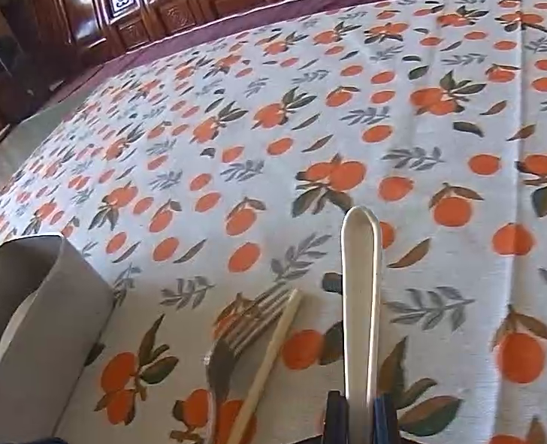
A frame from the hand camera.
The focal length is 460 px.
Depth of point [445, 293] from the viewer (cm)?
The distance from the camera to point [445, 293] is 19.1 centimeters.
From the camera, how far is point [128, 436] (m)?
Point [128, 436] appears at a camera distance of 0.207 meters.
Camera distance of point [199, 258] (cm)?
The camera is separated from point [199, 258] by 28.2 centimeters.
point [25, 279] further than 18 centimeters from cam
yes
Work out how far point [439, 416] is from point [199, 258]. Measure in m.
Taking depth into account, point [439, 416] and point [199, 258] are 0.175 meters apart.
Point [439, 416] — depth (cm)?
The camera is separated from point [439, 416] by 15.2 centimeters.
